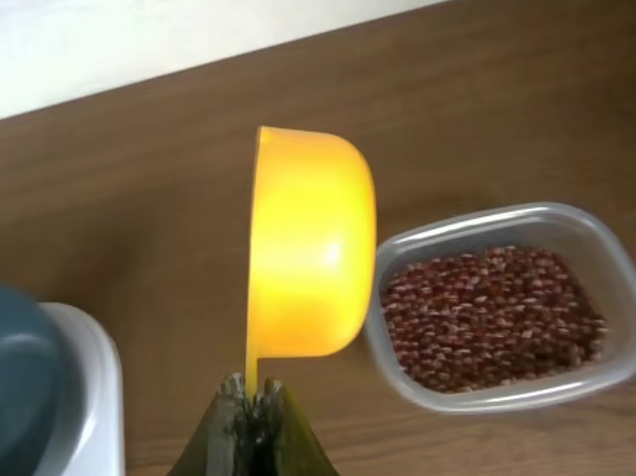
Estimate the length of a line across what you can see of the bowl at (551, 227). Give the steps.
True size: about 12.1 cm
Edges: (490, 211), (529, 407)
Apparent size = sqrt((529 - 490)^2 + (407 - 211)^2) = 200 px
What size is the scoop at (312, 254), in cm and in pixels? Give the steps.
True size: about 5.3 cm
Edges: (308, 356), (317, 133)
Apparent size = sqrt((317 - 308)^2 + (356 - 133)^2) = 223 px
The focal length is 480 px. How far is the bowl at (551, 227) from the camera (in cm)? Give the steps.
Distance = focal length * true size / apparent size = 480 * 12.1 / 200 = 29.0 cm
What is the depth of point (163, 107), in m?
0.522
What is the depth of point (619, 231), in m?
0.366
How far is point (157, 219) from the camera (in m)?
0.455
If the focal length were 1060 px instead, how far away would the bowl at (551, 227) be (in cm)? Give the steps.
Distance = focal length * true size / apparent size = 1060 * 12.1 / 200 = 64.1 cm
